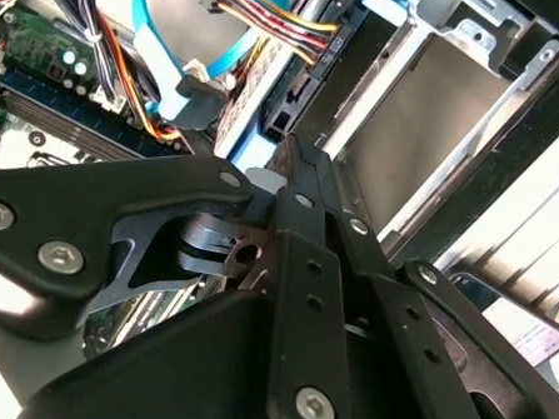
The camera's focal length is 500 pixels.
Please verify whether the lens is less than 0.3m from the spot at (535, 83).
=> yep
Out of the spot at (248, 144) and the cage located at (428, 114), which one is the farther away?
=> the cage located at (428, 114)
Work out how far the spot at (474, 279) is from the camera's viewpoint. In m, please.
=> roughly 0.437m
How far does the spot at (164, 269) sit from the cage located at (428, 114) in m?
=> roughly 0.214m
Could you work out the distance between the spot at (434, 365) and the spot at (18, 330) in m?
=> roughly 0.065m
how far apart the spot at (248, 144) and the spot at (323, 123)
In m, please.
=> roughly 0.033m
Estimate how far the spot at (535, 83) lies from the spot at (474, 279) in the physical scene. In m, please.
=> roughly 0.284m
